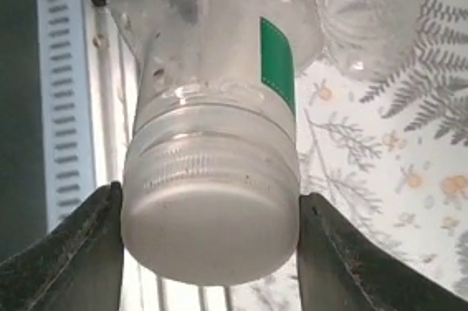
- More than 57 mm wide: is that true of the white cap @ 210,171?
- no
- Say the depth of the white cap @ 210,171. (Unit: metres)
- about 0.132 m
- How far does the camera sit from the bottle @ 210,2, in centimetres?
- about 17.5 cm
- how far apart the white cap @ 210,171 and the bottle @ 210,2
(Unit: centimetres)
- about 6.1 cm
